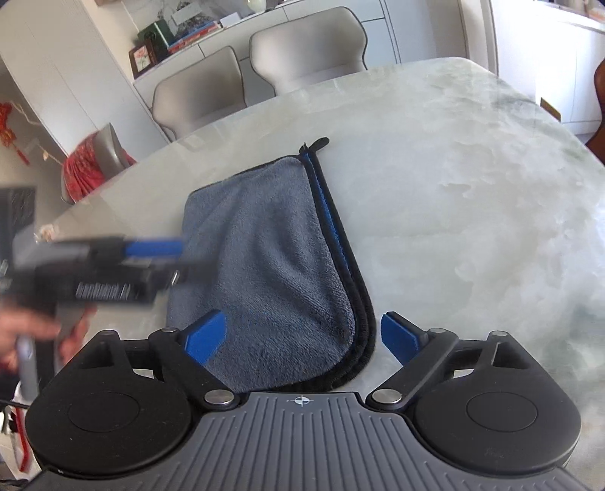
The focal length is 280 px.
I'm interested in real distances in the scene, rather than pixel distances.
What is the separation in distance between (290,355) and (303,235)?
0.117m

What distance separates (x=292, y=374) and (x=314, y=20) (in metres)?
1.100

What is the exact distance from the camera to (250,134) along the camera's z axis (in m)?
0.482

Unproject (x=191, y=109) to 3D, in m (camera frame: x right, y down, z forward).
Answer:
(-0.471, -0.598, 1.010)

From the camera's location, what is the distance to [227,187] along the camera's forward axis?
0.357 m

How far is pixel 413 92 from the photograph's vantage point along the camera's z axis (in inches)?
16.01

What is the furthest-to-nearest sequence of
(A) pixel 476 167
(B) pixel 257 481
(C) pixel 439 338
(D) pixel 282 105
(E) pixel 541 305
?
(D) pixel 282 105, (A) pixel 476 167, (E) pixel 541 305, (C) pixel 439 338, (B) pixel 257 481

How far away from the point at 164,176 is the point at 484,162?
0.553 metres

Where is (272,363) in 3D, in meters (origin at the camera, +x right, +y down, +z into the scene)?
(-0.024, 0.087, 0.209)

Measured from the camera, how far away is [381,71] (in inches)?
19.38

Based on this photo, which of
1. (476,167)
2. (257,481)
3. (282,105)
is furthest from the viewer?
(282,105)

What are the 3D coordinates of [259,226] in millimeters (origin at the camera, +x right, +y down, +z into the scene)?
(-47, -28, 301)

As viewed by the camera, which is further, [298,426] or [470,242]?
[470,242]

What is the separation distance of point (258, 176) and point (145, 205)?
27.5 centimetres

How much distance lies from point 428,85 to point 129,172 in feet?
2.380

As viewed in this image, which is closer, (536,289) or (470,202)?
(536,289)

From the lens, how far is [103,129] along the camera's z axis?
0.908m

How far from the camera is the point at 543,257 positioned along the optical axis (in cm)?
19.3

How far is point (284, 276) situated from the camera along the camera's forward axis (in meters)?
0.258

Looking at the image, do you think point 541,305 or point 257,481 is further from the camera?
point 541,305

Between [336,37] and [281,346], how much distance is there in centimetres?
102.6

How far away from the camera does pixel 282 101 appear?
531 millimetres

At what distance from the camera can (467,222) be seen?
0.242 m
